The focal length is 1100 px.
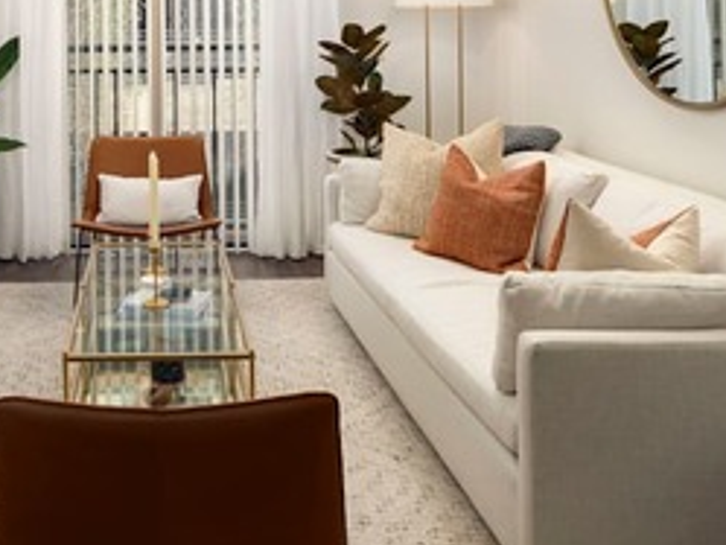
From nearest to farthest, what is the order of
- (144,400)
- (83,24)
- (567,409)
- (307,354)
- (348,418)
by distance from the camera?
1. (567,409)
2. (144,400)
3. (348,418)
4. (307,354)
5. (83,24)

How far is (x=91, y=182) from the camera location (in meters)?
5.10

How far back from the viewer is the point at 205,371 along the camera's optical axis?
3.27 m

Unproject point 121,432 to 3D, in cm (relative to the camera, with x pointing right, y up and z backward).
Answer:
(-36, -24, -161)

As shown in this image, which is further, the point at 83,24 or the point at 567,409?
the point at 83,24

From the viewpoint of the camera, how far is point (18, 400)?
66.1 inches

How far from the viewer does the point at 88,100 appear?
5.97 meters

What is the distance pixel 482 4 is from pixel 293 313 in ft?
6.06

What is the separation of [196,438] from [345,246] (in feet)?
9.65

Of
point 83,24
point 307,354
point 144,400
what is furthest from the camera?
point 83,24

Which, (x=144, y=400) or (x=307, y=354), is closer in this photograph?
(x=144, y=400)

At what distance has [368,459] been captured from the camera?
3.34 meters

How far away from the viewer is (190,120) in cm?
609

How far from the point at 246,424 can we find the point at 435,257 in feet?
8.45

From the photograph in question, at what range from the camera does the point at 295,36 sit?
601 centimetres

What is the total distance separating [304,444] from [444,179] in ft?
8.77

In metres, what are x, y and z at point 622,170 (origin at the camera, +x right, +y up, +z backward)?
(0.93, 0.39, -4.33)

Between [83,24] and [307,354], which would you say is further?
[83,24]

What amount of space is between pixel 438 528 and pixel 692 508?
0.65 metres

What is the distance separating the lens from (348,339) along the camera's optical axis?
15.0 ft

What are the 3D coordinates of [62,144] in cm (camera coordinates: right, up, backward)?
(-165, 70, -587)

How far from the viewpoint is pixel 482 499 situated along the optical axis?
280 cm

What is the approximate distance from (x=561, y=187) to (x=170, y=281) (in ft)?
4.71
